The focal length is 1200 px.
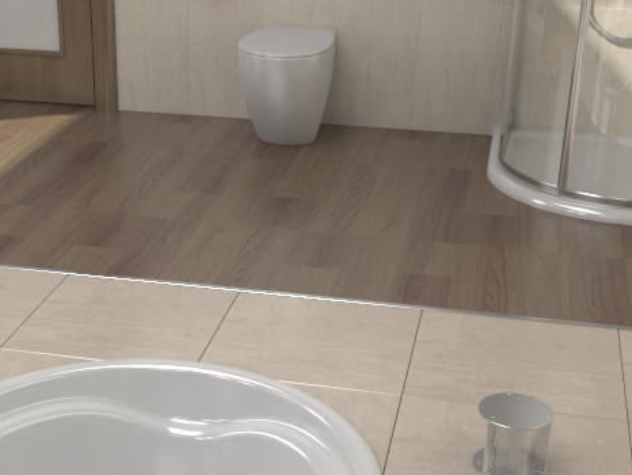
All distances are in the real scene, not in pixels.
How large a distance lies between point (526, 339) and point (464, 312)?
20 centimetres

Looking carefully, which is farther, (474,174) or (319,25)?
(319,25)

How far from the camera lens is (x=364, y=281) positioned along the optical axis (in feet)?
11.2

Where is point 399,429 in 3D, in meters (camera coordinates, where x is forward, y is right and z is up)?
(2.63, 0.18, -0.42)

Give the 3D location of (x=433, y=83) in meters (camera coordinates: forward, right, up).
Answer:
(4.76, 0.45, 0.59)

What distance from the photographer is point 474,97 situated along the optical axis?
475 cm

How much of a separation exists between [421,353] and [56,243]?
48.7 inches

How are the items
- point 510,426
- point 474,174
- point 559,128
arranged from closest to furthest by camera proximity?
point 510,426 → point 559,128 → point 474,174

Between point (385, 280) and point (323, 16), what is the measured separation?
1.65 m

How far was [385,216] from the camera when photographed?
3.90m

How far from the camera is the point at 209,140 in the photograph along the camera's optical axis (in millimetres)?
4643

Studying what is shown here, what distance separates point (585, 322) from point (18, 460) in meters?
1.49

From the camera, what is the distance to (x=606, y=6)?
12.3 ft

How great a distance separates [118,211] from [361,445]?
5.35ft

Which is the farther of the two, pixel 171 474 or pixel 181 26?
pixel 181 26

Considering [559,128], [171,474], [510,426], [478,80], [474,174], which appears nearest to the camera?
[510,426]

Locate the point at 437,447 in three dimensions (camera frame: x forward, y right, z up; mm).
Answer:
(2570, 259, -448)

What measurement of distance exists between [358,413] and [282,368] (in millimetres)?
270

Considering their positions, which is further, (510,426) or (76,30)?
(76,30)

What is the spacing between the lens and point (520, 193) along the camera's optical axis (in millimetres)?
4076

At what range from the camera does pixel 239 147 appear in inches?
180

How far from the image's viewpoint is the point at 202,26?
4834 mm

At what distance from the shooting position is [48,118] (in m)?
4.87
